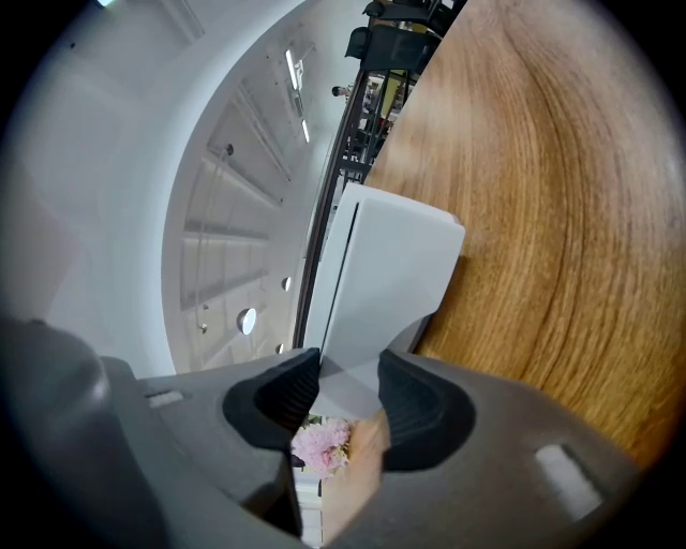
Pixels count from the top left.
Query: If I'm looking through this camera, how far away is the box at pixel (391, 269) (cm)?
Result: 9.8
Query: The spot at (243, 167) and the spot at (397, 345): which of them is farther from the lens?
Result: spot at (243, 167)
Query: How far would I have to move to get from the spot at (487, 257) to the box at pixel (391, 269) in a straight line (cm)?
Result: 5.7
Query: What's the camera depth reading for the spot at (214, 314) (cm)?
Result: 318.2
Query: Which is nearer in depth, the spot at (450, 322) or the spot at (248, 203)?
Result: spot at (450, 322)
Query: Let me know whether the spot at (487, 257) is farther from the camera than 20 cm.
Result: No
